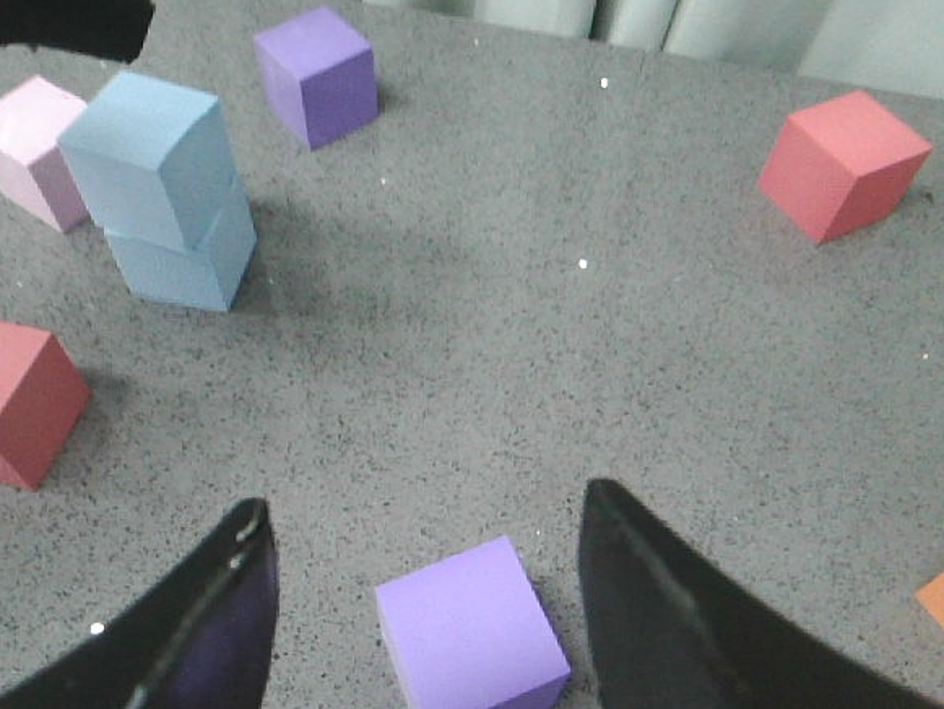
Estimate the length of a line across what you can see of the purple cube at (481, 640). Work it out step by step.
True size ≈ 6.3 cm
Endpoints: (398, 674), (545, 615)
Apparent size = √((545 - 398)² + (674 - 615)²) = 158 px
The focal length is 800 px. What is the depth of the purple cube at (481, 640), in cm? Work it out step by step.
Distance from the camera = focal length × true size / apparent size = 800 × 6.3 / 158 = 31.9 cm
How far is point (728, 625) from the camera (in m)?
0.076
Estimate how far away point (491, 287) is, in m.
0.501
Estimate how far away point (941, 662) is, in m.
0.370
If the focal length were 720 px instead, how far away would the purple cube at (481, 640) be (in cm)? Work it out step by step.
Distance from the camera = focal length × true size / apparent size = 720 × 6.3 / 158 = 28.7 cm
